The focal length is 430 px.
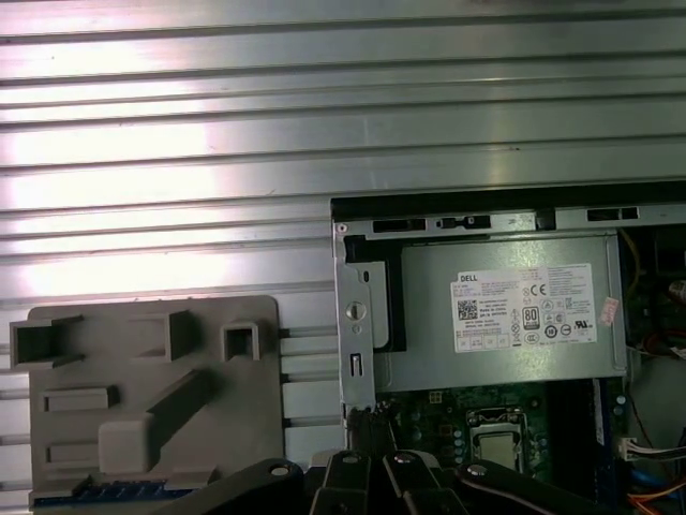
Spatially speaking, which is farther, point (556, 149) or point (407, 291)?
point (556, 149)

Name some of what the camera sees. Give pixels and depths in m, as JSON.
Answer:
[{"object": "grey moulded tray", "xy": [252, 430], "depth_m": 0.369}]

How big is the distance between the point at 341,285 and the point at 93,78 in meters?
0.34

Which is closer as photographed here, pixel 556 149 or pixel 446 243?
pixel 446 243

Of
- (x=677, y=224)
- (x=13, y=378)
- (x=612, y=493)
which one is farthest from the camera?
(x=13, y=378)

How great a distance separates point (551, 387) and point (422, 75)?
0.30m

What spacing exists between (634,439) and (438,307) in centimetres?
25.4

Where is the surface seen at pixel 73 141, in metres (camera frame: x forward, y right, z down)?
(0.380, -0.245, -0.110)

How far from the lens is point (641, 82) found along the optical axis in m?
0.39

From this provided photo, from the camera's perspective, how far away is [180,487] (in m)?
0.34

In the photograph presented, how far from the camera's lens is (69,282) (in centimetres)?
37.7

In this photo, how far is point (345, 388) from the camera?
209 mm

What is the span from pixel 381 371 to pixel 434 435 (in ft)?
0.57

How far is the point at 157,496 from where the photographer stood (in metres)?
0.34

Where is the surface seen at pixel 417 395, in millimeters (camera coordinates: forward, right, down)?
(359, 63, 113)

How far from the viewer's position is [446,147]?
387 millimetres

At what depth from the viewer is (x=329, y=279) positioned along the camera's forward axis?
14.97 inches

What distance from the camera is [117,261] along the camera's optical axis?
1.242 ft
